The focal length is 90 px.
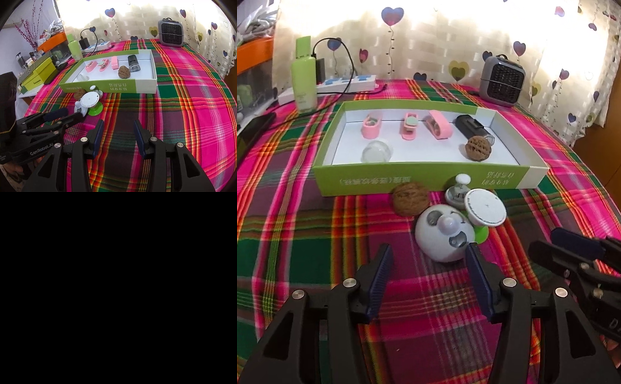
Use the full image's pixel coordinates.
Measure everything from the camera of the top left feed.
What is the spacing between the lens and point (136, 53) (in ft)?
0.80

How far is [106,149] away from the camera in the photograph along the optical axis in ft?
0.38

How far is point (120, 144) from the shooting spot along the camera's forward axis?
4.69 inches

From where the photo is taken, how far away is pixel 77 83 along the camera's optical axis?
186mm

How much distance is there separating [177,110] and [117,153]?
118mm

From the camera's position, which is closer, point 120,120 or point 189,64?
point 120,120

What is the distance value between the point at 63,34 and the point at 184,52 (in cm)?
72.0

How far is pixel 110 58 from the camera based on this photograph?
0.910ft

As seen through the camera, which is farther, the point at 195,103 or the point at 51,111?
the point at 51,111

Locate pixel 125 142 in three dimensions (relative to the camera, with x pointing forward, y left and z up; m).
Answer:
(0.119, -0.010, -0.063)

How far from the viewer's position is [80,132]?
14.5 centimetres

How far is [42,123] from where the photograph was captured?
0.433 ft

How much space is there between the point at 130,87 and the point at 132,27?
489 mm

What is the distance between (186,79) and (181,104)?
8.1cm

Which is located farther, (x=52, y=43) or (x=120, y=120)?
(x=52, y=43)

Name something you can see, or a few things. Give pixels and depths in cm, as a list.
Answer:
- walnut (124,71): 19.2 cm

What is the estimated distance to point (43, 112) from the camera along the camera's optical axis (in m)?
0.21

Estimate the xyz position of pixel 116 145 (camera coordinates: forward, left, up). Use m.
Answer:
(0.119, 0.002, -0.067)
